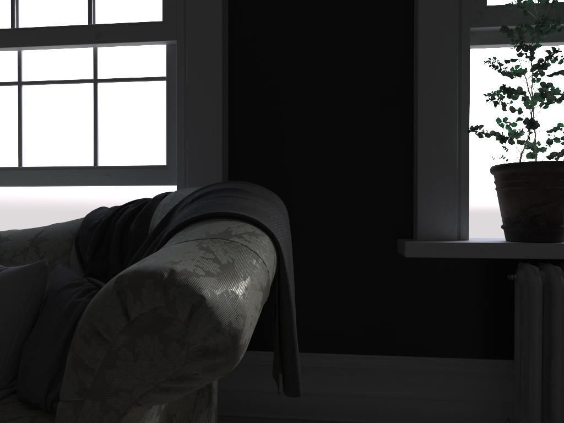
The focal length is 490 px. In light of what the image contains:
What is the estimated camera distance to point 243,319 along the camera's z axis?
2.80 ft

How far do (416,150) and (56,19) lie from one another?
1959mm

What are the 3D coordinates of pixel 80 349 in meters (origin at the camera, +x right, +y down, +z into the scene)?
(-0.36, 0.23, 0.86)

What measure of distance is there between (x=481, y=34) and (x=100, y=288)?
2.02 meters

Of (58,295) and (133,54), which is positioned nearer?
(58,295)

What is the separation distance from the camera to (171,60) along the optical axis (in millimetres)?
2496

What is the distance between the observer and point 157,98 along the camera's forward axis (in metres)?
2.54

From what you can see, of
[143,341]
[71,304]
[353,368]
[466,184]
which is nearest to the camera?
[143,341]

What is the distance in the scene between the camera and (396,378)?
2416 millimetres

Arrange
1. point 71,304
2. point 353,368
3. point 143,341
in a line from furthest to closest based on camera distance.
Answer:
point 353,368 > point 71,304 > point 143,341

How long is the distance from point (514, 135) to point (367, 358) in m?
1.26

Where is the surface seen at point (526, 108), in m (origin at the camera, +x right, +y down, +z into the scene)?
(1.13, -0.52, 2.25)

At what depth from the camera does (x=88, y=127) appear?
8.47ft

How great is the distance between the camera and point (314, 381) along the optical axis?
2465mm

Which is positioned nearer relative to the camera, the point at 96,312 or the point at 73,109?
the point at 96,312

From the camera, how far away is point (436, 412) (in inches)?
93.5

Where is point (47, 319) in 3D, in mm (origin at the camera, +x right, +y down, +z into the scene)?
(-742, 312, 1546)

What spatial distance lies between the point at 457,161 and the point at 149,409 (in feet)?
6.20

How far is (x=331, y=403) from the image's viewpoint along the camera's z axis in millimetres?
2436

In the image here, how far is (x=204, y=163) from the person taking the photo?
2398 millimetres

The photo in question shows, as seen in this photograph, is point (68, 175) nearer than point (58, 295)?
No

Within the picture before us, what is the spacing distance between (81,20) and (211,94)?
81 cm

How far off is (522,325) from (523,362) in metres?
0.16
